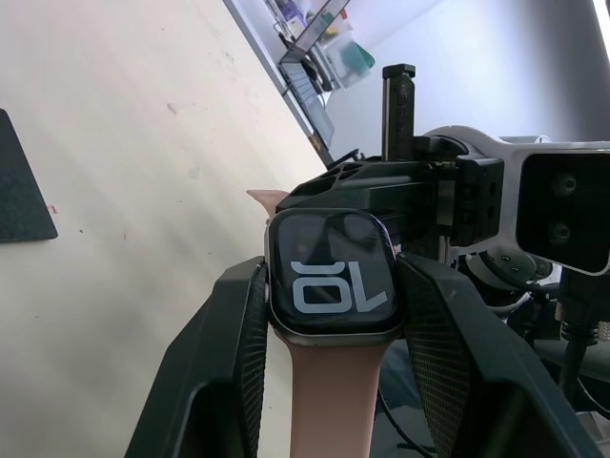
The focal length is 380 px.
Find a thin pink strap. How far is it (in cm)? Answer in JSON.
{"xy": [335, 379], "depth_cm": 9.0}
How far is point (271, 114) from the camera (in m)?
0.473
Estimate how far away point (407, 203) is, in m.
0.149
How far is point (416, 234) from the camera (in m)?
0.157
